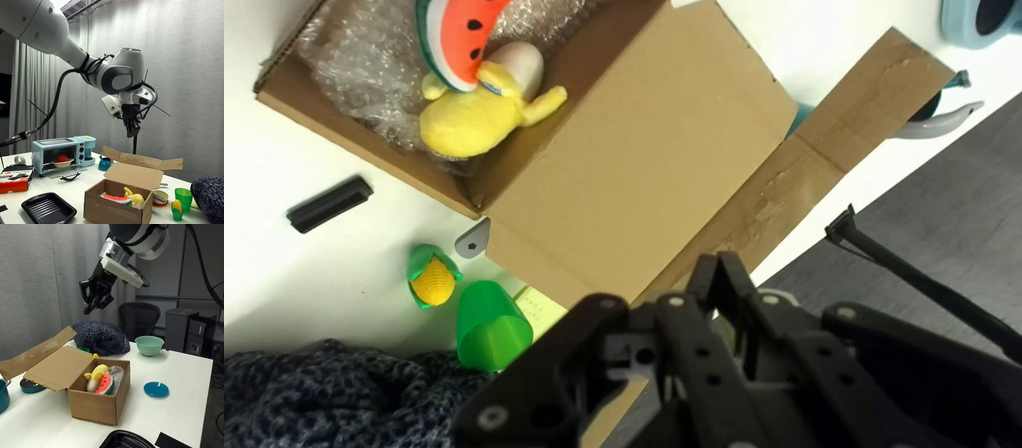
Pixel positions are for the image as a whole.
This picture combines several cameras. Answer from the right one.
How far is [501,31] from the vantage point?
376 mm

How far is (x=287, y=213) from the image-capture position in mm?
396

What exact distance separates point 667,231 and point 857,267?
118.8cm

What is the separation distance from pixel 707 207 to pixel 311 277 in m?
0.374

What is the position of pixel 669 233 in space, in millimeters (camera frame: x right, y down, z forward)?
(40, 7, 403)

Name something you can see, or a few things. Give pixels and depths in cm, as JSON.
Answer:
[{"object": "watermelon slice", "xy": [464, 36], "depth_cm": 30.7}, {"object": "yellow plush toy", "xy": [471, 121], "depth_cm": 33.5}]

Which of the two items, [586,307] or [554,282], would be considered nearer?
[586,307]

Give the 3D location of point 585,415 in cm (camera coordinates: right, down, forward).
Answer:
(-0.9, 4.3, 10.4)

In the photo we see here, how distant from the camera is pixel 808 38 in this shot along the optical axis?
1.809 ft

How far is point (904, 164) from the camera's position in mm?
796

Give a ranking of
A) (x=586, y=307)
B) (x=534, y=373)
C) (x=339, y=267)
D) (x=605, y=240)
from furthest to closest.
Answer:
(x=339, y=267), (x=605, y=240), (x=586, y=307), (x=534, y=373)

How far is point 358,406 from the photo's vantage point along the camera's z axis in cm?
40.8

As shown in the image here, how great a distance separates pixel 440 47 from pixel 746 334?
280 millimetres

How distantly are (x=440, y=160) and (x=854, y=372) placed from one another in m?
0.351

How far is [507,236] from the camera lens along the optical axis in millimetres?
372

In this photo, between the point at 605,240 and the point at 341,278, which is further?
the point at 341,278

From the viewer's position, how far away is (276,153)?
0.374 meters

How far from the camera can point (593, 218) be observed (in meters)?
0.385
